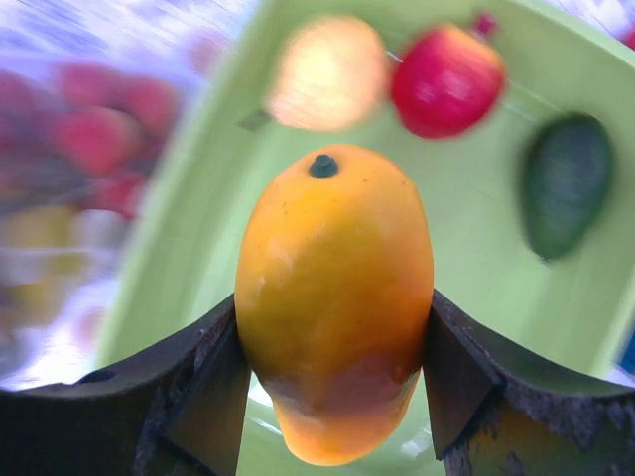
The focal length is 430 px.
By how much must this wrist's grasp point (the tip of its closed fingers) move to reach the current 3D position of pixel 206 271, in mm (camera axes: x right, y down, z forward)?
(-93, 6, 190)

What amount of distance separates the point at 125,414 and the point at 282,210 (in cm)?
5.4

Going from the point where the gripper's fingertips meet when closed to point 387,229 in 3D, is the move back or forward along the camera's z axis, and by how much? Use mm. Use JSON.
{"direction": "back", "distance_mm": 50}

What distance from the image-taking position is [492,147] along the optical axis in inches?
12.46

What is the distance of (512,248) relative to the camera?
0.314 meters

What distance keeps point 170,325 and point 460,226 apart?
0.229 meters

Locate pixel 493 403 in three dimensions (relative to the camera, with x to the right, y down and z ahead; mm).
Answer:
(30, 28, 71)

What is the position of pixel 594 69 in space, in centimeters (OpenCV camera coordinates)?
(17.1, -10.4, 25.4)

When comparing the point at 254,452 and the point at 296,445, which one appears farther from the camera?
the point at 254,452

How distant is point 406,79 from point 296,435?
0.225 meters

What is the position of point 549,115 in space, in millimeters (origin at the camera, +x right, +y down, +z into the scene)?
(170, -90, 306)

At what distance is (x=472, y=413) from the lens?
8.2 cm

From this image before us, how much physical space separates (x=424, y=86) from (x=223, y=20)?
179 mm

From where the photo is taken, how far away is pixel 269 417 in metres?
0.328

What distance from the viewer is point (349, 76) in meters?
0.268

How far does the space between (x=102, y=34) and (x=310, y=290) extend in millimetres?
356

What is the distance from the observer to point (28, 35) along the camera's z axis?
360mm

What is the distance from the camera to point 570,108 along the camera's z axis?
0.291m

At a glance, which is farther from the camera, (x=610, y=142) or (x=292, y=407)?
(x=610, y=142)

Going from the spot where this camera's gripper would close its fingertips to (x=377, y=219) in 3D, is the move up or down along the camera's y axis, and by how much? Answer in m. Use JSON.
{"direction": "up", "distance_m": 0.024}

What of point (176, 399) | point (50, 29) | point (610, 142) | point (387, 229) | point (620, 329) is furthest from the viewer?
point (50, 29)

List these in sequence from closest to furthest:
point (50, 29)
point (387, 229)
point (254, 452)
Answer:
1. point (387, 229)
2. point (254, 452)
3. point (50, 29)

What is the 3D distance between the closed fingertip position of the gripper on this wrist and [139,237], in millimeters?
160

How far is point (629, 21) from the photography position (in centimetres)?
31.1

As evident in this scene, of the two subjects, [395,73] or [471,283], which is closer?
[395,73]

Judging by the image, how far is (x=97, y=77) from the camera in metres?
0.299

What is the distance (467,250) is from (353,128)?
0.416 ft
